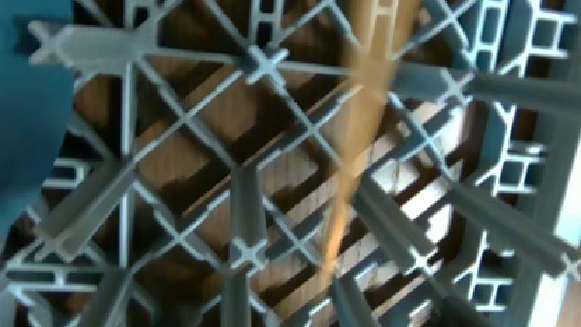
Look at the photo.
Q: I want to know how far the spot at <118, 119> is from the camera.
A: 199 mm
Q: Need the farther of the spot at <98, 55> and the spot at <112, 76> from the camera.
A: The spot at <112, 76>
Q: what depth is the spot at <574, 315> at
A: 262 mm
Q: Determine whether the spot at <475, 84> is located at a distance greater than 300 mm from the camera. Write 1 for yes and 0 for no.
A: 0
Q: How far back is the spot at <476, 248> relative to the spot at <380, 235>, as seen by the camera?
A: 69 mm
